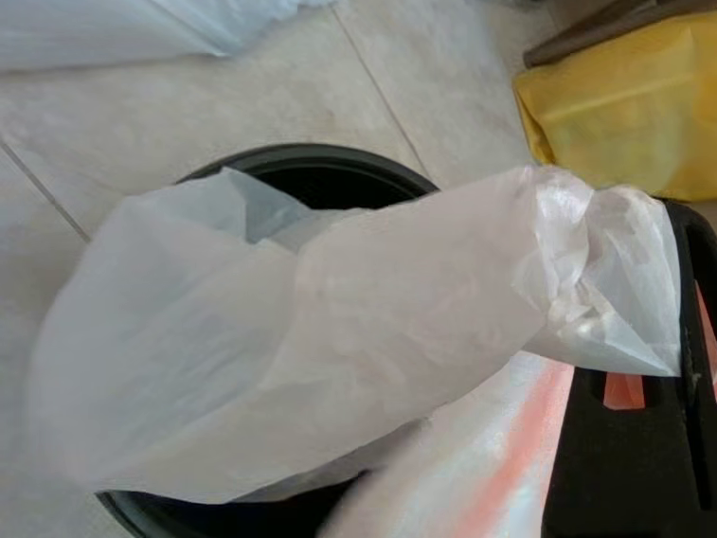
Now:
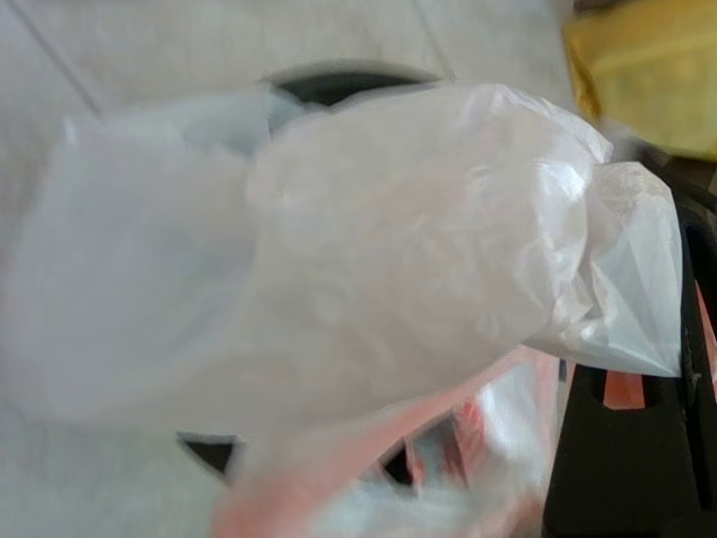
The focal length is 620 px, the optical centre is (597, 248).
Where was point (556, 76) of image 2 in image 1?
[510, 127]
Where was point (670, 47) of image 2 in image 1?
[614, 97]
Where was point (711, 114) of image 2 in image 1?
[660, 156]
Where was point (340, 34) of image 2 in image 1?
[292, 101]
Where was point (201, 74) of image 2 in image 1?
[151, 149]
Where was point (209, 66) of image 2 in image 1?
[160, 141]
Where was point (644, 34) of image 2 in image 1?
[589, 85]
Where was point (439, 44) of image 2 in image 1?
[391, 104]
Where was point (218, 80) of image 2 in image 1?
[169, 154]
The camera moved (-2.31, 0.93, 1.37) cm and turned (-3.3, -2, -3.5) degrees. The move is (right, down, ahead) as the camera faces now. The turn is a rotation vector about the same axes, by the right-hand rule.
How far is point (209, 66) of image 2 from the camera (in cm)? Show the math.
In image 1: (160, 141)
Lens distortion: small
With the camera's turn undone = (160, 141) rotated by (3.3, 2, 3.5) degrees = (195, 81)
Shift in y = 81 − 66 = 15 px
Pixels from centre = 81 − 248 = -167 px
Depth = (focal length × move down − pixels from centre × move ahead) / shift = (620 × 0.93 − (-167) × 1.37) / 15 = (576.6 − (-228.79)) / 15 = 805.39 / 15 = 53.7 cm
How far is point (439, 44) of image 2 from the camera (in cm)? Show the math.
In image 1: (391, 104)
Lens distortion: small
With the camera's turn undone = (391, 104) rotated by (3.3, 2, 3.5) degrees = (422, 56)
Shift in x = 422 − 439 = -17 px
Pixels from centre = 422 − 597 = -175 px
Depth = (focal length × move right − pixels from centre × move ahead) / shift = (620 × (-2.31) − (-175) × 1.37) / (-17) = (-1432.2 − (-239.75)) / (-17) = -1192.45 / (-17) = 70.1 cm
